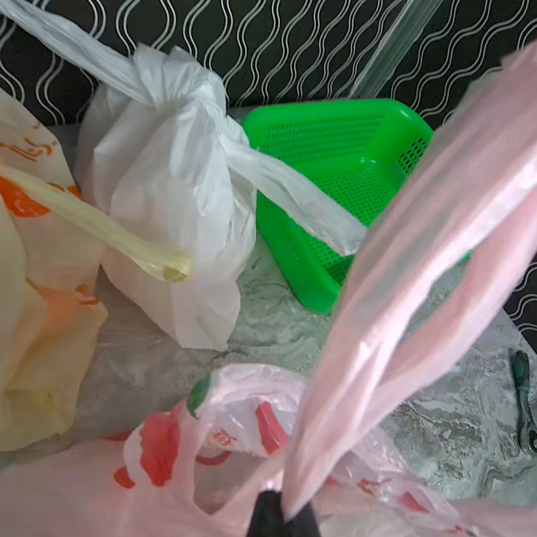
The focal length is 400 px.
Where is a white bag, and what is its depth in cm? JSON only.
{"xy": [170, 171], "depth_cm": 28.8}
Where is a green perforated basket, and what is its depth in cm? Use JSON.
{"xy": [351, 144], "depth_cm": 64.8}
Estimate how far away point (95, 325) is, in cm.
32.7
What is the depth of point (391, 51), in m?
0.757
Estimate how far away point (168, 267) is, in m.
0.247
